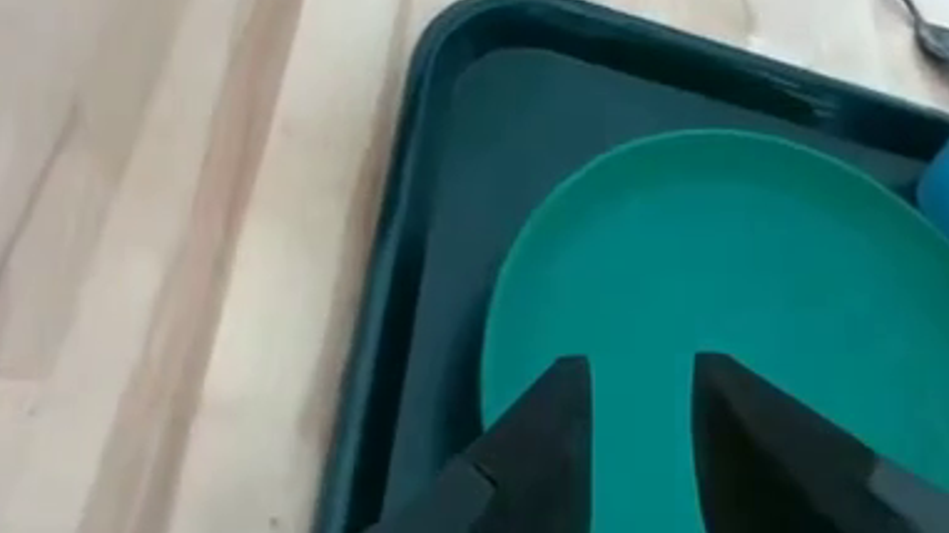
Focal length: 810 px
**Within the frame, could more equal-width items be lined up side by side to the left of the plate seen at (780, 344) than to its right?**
Yes.

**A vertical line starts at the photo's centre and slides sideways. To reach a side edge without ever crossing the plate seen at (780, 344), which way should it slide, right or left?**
Left.

